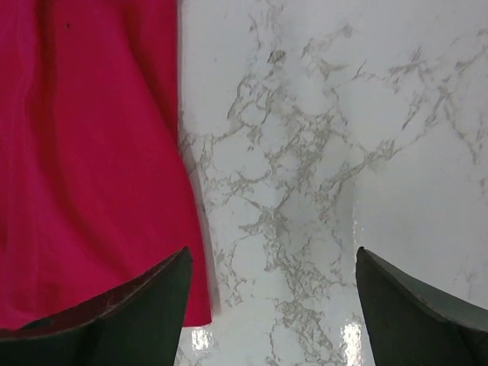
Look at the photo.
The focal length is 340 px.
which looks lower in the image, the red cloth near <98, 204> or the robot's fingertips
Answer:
The robot's fingertips.
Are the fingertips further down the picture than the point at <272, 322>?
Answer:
No.
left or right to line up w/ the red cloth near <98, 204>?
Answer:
left
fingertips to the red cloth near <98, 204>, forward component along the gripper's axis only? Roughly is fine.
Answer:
Roughly 8 cm.
